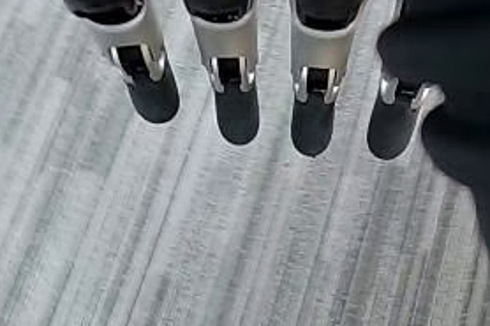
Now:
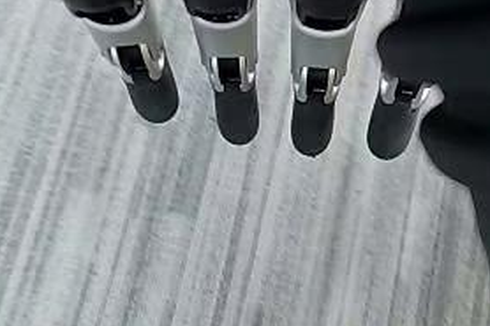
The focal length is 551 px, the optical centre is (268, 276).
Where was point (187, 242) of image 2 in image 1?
[95, 201]
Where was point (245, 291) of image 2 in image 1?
[151, 256]
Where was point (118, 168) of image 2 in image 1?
[30, 121]
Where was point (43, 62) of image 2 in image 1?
out of view
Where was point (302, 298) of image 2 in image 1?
[210, 268]
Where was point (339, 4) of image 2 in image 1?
on the gripper
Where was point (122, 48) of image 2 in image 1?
on the gripper
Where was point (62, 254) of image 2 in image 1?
out of view
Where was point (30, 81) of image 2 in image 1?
out of view
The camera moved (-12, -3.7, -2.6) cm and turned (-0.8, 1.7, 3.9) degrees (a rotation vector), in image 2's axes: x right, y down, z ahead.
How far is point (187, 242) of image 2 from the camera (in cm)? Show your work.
In image 1: (95, 201)
Lens distortion: small
Corrected for the turn = (95, 201) rotated by (0.8, -1.7, -3.9) degrees = (71, 205)
Parallax in x = 71 − 187 = -116 px
Pixels from centre = 71 − 268 = -197 px
Depth = (focal length × move right − pixels from centre × move ahead) ÷ parallax = (551 × (-12) − (-197) × (-2.6)) ÷ (-116) = (-6612 − 512.2) ÷ (-116) = -7124.2 ÷ (-116) = 61.4 cm
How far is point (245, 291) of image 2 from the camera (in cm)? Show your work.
In image 1: (151, 256)
Lens distortion: small
Corrected for the turn = (151, 256) rotated by (0.8, -1.7, -3.9) degrees = (132, 257)
Parallax in x = 132 − 245 = -113 px
Pixels from centre = 132 − 268 = -136 px
Depth = (focal length × move right − pixels from centre × move ahead) ÷ parallax = (551 × (-12) − (-136) × (-2.6)) ÷ (-113) = (-6612 − 353.6) ÷ (-113) = -6965.6 ÷ (-113) = 61.6 cm
